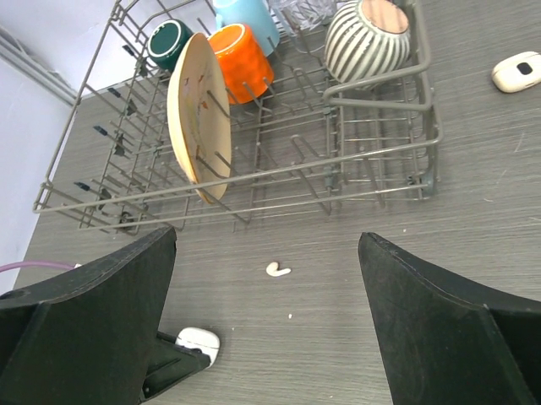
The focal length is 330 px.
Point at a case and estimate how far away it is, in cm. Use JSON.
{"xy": [199, 342], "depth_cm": 40.7}
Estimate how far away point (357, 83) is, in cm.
20.1
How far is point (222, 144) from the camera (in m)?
0.481
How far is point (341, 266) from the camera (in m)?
0.404
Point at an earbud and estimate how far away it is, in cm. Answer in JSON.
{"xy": [276, 270], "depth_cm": 43.1}
